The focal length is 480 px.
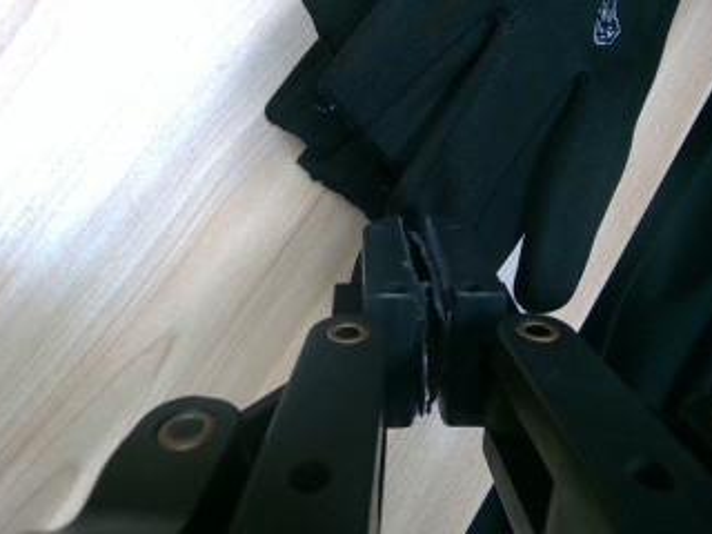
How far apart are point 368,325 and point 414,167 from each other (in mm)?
65

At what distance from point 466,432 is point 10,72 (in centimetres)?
19.5

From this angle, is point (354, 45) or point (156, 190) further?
point (156, 190)

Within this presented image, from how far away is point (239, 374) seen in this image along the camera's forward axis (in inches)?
6.45

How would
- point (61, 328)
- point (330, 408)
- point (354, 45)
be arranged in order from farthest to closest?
point (61, 328), point (354, 45), point (330, 408)

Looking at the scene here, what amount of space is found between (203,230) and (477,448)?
0.125m

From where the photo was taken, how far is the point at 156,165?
0.536 ft

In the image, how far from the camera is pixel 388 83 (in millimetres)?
125

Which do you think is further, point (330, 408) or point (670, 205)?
point (670, 205)

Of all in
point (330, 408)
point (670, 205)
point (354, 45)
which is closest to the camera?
point (330, 408)

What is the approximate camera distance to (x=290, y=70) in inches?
6.77

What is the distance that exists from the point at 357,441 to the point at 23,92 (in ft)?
0.543

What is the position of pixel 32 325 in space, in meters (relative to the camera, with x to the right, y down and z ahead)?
(-0.101, 0.018, 0.155)

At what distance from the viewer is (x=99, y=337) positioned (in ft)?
0.517

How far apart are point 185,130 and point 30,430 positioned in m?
0.106

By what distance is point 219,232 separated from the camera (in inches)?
6.50

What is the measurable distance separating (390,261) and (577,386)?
4.5 cm

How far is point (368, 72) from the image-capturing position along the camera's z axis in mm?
123

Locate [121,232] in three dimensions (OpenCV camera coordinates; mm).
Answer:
(-76, -11, 160)

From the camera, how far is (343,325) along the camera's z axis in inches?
3.15

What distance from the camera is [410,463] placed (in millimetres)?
171

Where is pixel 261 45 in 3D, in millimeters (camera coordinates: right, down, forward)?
(-33, -78, 171)

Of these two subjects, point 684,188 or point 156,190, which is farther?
point 684,188
